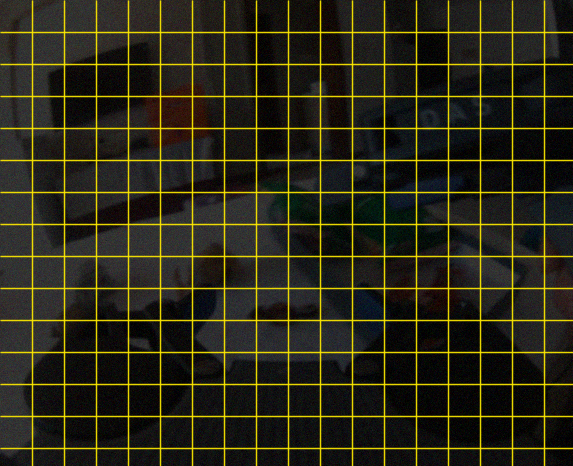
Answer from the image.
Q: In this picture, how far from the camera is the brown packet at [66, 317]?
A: ~19.7 centimeters.
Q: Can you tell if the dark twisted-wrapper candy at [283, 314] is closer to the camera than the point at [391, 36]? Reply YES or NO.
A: YES.
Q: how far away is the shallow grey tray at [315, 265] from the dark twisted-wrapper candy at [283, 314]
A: ~5.6 centimeters.
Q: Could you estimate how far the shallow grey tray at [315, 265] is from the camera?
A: ~25.3 centimeters.
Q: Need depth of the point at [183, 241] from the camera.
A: ~40.8 centimeters.
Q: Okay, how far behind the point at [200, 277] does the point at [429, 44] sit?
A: ~296.2 centimeters.
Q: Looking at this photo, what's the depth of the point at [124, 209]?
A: ~164.7 centimeters.
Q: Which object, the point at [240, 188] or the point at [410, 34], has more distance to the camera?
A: The point at [410, 34].
